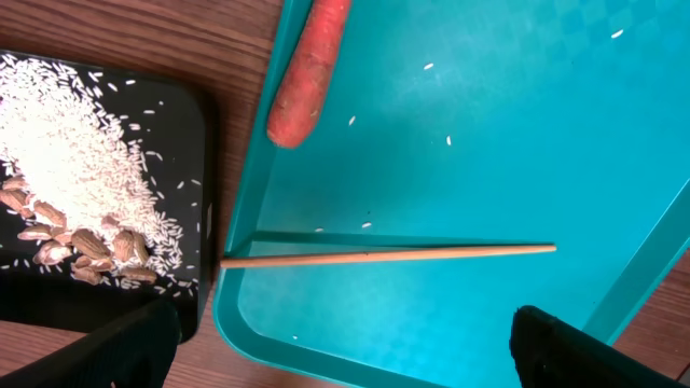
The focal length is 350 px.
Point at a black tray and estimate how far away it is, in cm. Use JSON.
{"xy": [46, 300], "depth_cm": 26.5}
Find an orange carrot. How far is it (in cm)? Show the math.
Location: (298, 104)
Endpoints: (290, 64), (330, 78)
Size in the image = sqrt((330 - 290)**2 + (78 - 64)**2) = 42 px
Actual size ~ 2.4 cm
Depth = focal length * actual size / size in the image = 350 * 2.4 / 42 = 20.0 cm
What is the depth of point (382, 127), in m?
0.23
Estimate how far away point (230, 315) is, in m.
0.28
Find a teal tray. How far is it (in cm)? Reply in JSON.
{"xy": [554, 98], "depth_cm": 21.8}
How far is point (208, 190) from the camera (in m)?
0.24
